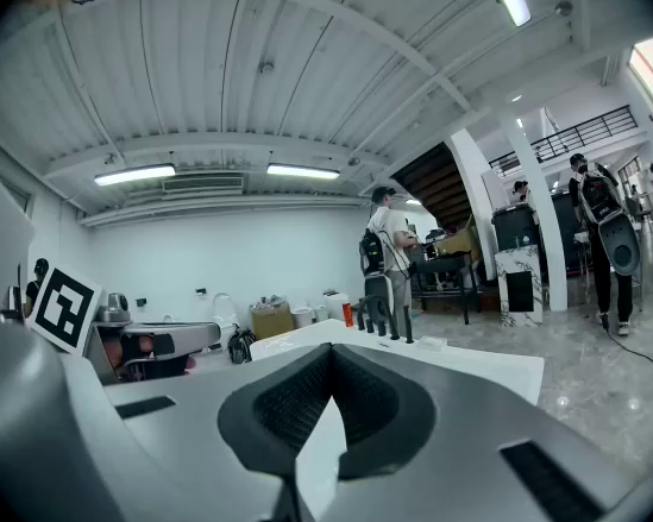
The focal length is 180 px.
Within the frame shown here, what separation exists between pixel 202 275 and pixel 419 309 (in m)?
4.66

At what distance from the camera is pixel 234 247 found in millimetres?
3851

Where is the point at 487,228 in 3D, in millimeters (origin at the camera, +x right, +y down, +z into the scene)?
(2880, -547, 2586)

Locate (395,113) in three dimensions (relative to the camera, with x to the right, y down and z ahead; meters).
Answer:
(1.005, -2.126, 2.064)

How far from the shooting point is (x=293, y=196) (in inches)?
160.42

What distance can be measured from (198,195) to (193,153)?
36.20 inches

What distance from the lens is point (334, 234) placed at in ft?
17.11

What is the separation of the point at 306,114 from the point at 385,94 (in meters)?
1.23

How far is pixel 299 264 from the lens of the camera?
453.7 cm

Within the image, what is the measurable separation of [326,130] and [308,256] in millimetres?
2976

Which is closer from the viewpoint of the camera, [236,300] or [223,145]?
[223,145]

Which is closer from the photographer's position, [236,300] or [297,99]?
[297,99]

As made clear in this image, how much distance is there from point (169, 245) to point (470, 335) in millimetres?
5567

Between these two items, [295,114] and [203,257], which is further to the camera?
[203,257]

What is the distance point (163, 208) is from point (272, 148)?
8.722ft

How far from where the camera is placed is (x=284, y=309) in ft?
10.38

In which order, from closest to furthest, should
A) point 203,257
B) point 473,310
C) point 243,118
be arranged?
point 243,118
point 473,310
point 203,257

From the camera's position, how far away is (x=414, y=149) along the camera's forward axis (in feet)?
9.98

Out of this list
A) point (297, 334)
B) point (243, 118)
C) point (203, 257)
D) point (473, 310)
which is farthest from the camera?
point (203, 257)

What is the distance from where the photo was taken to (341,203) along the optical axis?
5156 mm

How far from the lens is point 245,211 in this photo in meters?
4.05

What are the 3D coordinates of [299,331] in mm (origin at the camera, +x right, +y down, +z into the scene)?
(-264, 682, 1687)

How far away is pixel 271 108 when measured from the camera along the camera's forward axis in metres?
1.99
